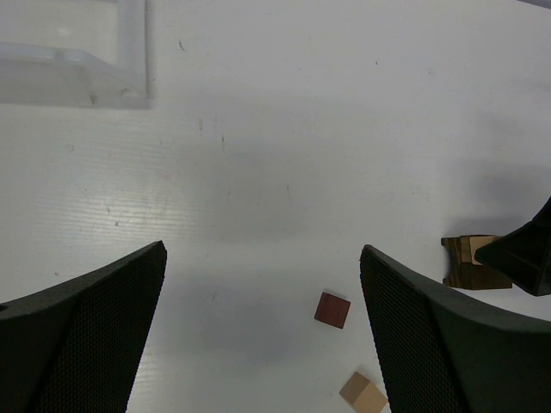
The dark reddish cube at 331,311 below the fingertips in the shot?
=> yes
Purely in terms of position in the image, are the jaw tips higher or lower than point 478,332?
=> higher
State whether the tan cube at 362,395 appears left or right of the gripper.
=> right
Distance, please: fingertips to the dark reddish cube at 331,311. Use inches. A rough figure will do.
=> 9
